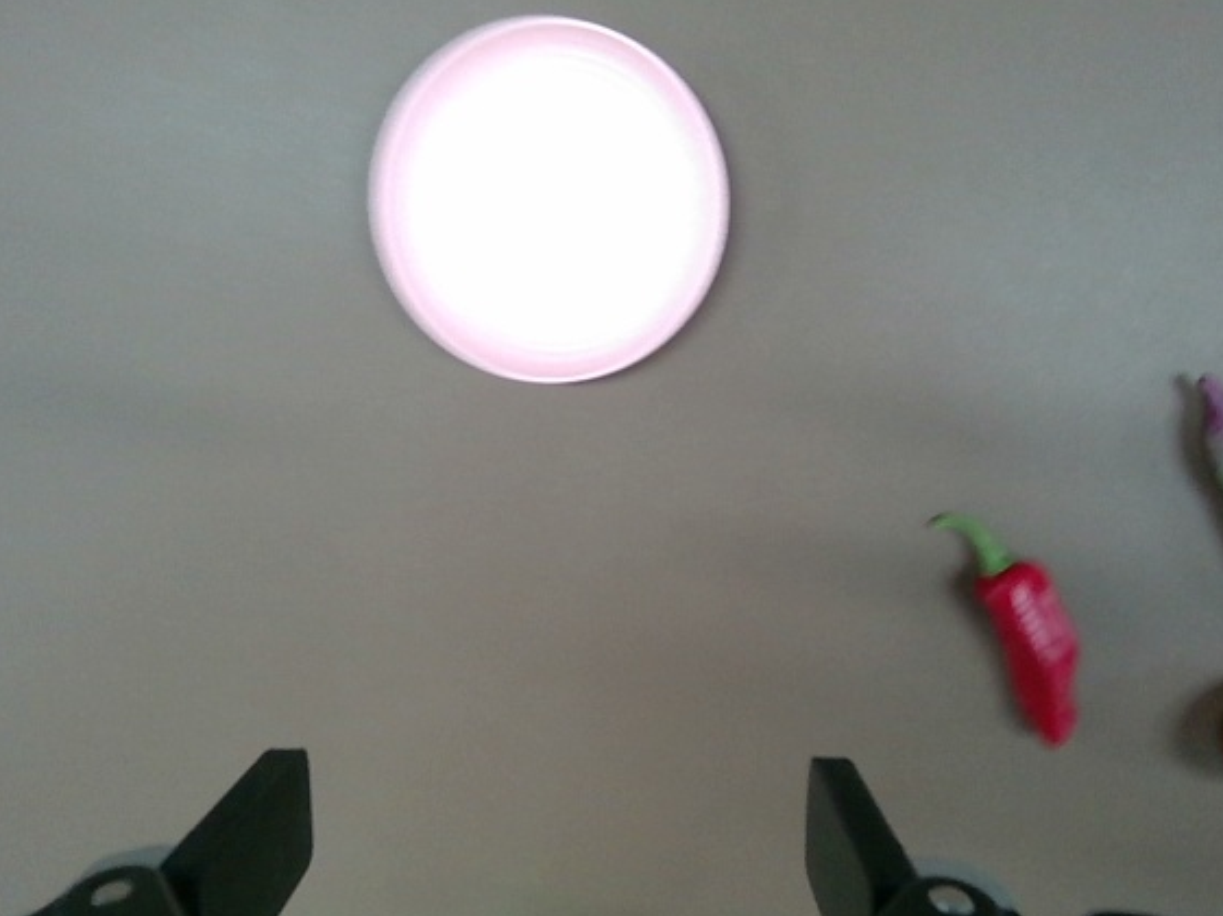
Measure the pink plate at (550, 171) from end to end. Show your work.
Real size ≈ 19.9 cm
Endpoints: (548, 18), (548, 380)
Apparent size = 380 − 18 = 362 px
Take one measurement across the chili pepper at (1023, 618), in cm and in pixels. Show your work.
Real size ≈ 15.2 cm
Endpoints: (975, 519), (1075, 723)
Apparent size = √((1075 − 975)² + (723 − 519)²) = 227 px
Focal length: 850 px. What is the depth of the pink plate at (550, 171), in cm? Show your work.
Distance from the camera = focal length × real size / apparent size = 850 × 19.9 / 362 = 46.7 cm
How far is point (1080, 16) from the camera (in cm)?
46.4
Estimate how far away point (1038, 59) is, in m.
0.470
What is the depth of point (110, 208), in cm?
51.2
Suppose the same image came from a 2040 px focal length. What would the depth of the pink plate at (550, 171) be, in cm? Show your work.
Distance from the camera = focal length × real size / apparent size = 2040 × 19.9 / 362 = 112.1 cm
